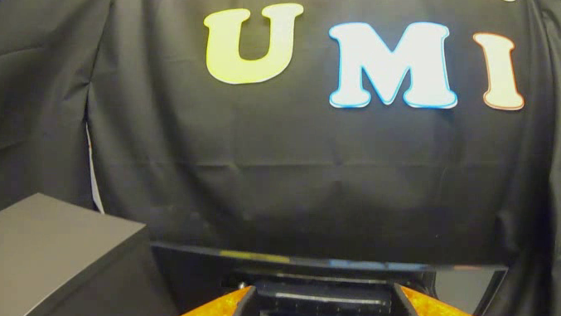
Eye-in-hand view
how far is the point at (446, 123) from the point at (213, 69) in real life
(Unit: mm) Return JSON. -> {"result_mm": 748}
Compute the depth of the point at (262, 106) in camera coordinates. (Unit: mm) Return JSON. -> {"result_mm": 816}
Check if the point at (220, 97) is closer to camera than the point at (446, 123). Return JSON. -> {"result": false}
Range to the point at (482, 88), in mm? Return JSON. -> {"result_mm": 618}
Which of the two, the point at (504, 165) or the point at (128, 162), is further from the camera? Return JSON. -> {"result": "point at (128, 162)"}
